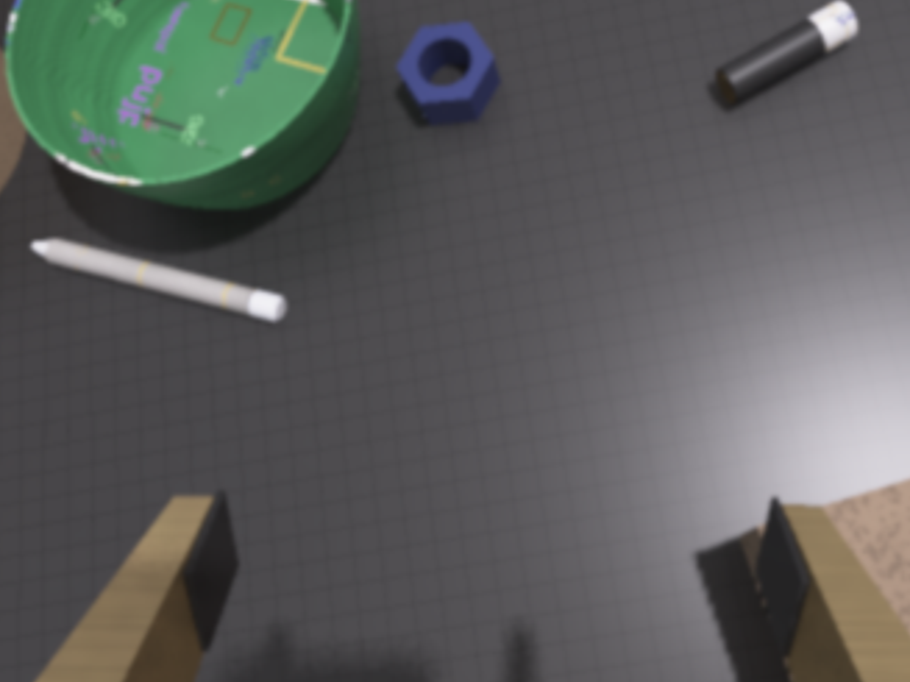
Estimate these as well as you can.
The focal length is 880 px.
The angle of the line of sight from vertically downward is 20°.
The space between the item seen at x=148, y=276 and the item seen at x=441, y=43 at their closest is 0.087 meters.
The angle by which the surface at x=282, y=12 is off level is 0°.
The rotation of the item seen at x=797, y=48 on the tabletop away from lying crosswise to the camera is 27°.
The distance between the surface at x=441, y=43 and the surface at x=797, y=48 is 0.130 meters.
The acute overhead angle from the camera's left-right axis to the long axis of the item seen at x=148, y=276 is 18°.
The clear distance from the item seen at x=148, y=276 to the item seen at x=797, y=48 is 0.179 meters.
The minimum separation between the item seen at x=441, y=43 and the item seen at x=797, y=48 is 0.081 meters.
